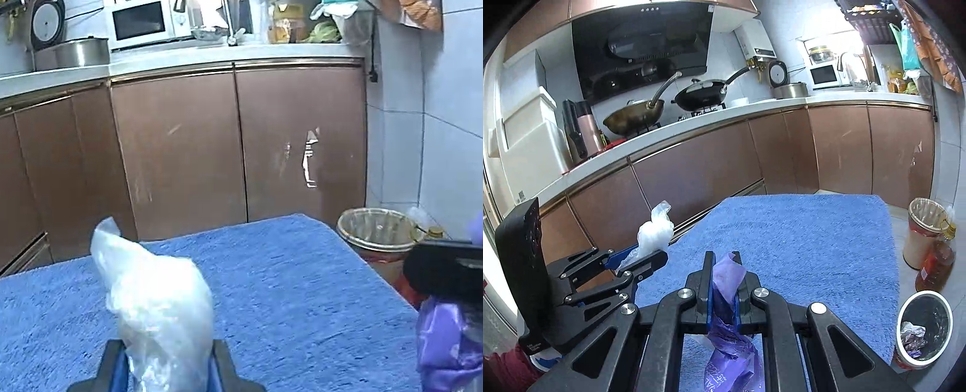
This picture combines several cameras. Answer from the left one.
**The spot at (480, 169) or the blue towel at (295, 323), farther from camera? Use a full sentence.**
Of the spot at (480, 169) and the blue towel at (295, 323), the one farther from the camera is the spot at (480, 169).

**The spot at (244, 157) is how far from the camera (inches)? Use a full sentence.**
The spot at (244, 157) is at a depth of 53.2 in.

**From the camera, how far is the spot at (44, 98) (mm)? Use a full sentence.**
The spot at (44, 98) appears at a camera distance of 847 mm.

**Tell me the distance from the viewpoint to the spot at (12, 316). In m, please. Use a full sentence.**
The z-distance from the camera to the spot at (12, 316) is 0.434 m.

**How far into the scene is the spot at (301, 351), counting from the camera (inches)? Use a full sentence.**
From where the picture was taken, the spot at (301, 351) is about 14.6 in away.

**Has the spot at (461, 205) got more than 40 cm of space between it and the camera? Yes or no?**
Yes.

